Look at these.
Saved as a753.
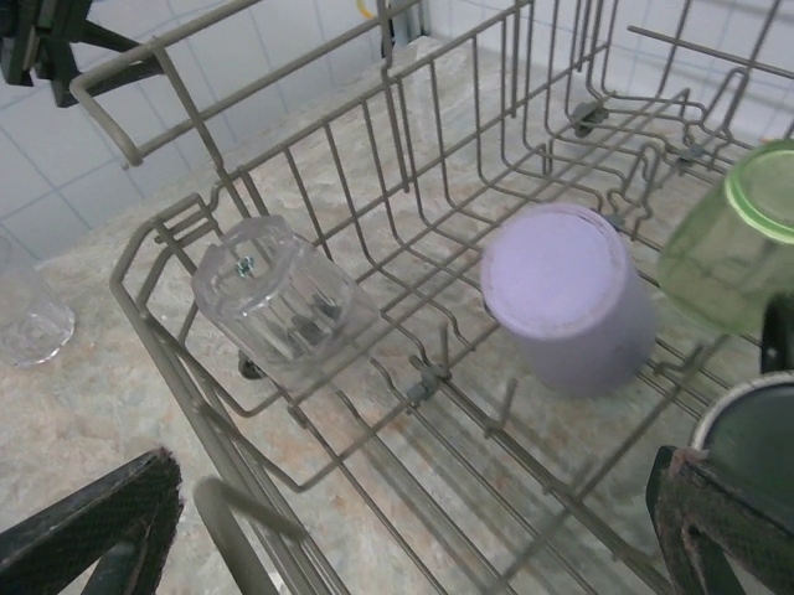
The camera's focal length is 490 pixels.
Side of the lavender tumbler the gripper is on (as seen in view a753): left
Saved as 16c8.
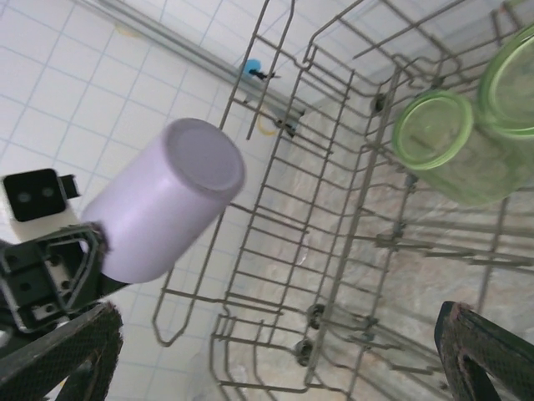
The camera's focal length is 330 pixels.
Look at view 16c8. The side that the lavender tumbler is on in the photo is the left.
